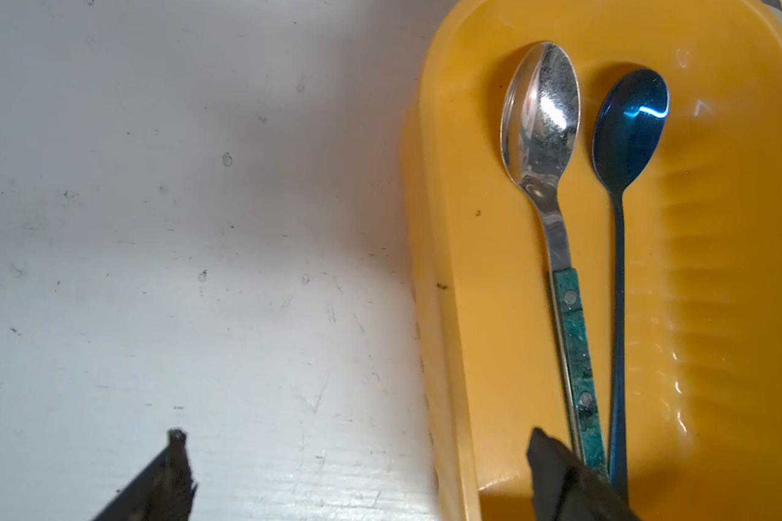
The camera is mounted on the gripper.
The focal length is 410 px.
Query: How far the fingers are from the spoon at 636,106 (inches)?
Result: About 7.8in
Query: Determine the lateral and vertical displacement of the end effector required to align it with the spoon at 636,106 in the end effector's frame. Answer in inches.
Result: Right 5.3in; up 1.8in
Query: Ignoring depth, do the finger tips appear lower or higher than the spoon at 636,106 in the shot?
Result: Lower
